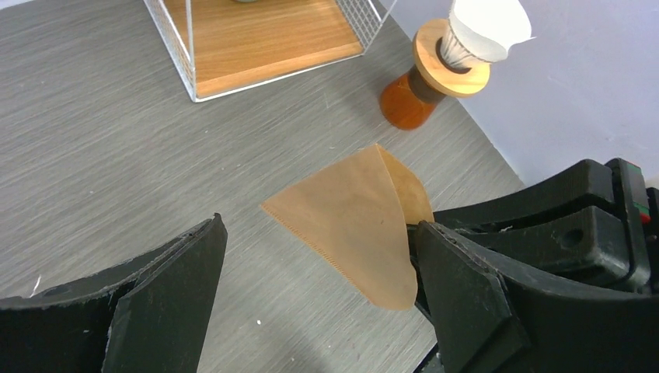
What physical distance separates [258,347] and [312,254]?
0.133 m

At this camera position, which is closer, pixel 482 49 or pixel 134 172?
pixel 482 49

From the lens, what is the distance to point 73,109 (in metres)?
0.415

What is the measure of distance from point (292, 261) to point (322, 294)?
0.060 m

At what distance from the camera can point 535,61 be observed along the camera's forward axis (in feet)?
1.797

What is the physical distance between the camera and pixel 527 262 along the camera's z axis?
12.4 centimetres

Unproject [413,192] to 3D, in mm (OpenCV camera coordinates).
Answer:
(37, 2, 150)

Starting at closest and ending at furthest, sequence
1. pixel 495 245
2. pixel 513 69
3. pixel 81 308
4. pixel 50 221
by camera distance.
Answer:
pixel 81 308 < pixel 495 245 < pixel 50 221 < pixel 513 69

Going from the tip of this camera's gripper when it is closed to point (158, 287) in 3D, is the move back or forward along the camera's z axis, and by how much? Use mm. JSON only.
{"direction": "back", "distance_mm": 61}

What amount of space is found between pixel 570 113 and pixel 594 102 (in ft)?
0.122

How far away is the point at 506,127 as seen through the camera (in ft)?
2.136

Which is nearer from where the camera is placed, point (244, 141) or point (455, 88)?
point (455, 88)

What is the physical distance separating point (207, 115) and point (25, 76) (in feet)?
0.701

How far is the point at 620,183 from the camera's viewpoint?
126 millimetres

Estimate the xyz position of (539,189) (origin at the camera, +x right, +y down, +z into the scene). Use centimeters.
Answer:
(9.0, 0.1, 14.3)

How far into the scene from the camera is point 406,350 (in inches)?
18.37

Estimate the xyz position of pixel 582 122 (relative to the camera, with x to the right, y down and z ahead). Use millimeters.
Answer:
(415, -107, 546)

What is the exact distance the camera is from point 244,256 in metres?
0.432

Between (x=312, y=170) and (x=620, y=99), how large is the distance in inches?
18.39

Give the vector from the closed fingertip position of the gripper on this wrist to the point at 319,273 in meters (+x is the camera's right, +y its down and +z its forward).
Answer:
(-0.011, 0.100, 0.308)

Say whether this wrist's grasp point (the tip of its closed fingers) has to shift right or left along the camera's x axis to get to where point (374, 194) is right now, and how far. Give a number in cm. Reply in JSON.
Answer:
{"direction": "right", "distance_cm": 2.4}

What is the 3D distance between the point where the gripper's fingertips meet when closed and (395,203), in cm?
3.4

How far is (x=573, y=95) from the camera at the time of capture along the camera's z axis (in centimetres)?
53.4

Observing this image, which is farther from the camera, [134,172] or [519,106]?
[519,106]

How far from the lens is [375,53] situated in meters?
0.604

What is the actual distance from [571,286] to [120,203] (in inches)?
17.68

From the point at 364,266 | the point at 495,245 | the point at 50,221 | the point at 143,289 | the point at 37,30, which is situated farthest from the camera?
the point at 37,30
